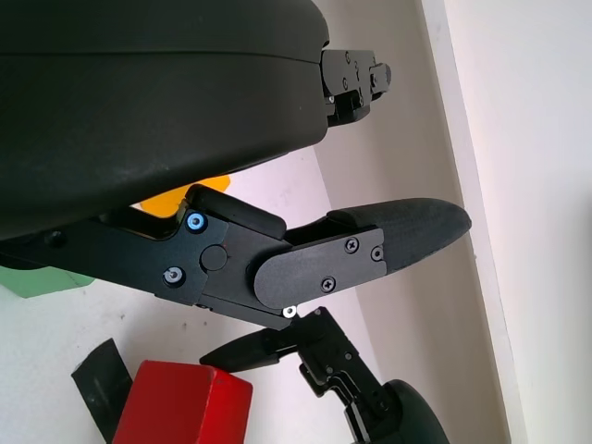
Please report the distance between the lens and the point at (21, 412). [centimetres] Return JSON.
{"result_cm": 14.7}

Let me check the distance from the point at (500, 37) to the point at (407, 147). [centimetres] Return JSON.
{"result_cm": 17.8}

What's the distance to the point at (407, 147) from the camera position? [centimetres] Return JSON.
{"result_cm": 53.8}

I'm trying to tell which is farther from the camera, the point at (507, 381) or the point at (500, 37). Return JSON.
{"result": "point at (507, 381)"}

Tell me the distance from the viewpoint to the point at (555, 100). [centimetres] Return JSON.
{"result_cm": 47.4}

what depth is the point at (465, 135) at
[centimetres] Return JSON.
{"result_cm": 48.8}

